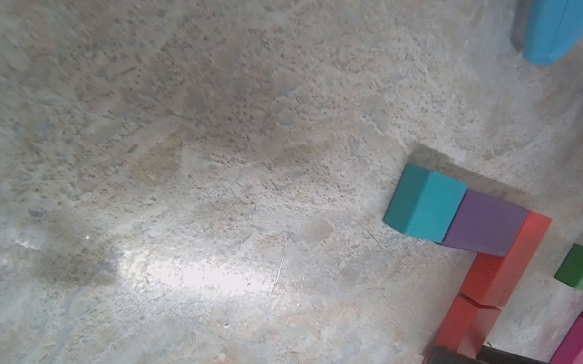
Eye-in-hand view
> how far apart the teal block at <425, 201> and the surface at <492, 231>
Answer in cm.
5.9 cm
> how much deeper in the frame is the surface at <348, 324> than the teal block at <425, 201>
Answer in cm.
2.5 cm
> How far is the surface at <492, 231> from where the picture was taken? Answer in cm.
18.0 cm
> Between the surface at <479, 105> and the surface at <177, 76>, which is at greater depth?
The surface at <479, 105>
